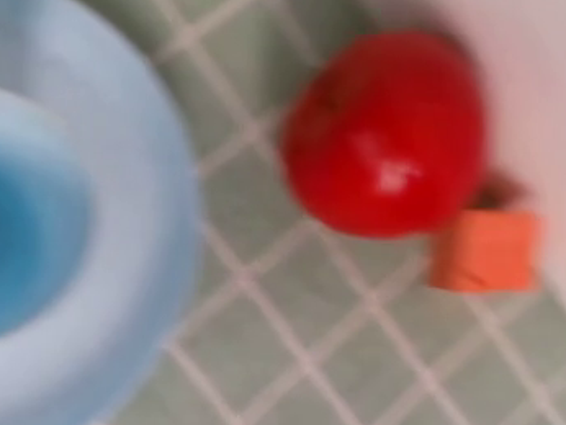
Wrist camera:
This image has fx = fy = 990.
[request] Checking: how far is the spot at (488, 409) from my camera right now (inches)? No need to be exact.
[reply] 19
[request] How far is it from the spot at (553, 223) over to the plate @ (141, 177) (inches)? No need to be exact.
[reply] 8
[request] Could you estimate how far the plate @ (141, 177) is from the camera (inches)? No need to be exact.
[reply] 16
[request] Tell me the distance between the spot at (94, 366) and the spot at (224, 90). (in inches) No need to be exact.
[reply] 5
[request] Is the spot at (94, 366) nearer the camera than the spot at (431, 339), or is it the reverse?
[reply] spot at (94, 366)
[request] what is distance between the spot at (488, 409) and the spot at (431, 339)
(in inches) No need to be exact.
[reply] 2
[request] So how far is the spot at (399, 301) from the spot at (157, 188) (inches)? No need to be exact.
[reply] 5
